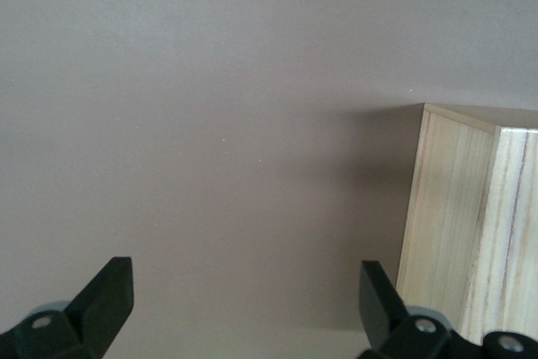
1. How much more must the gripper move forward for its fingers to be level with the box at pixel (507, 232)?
9.9 inches or so.
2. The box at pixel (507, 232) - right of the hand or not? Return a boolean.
true
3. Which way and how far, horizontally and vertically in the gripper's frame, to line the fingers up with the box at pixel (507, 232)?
It's 10.6 inches right and 2.6 inches down in the gripper's frame.
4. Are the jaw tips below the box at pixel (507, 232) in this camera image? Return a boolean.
True.
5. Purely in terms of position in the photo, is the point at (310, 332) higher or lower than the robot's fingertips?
The point at (310, 332) is lower in the photo.
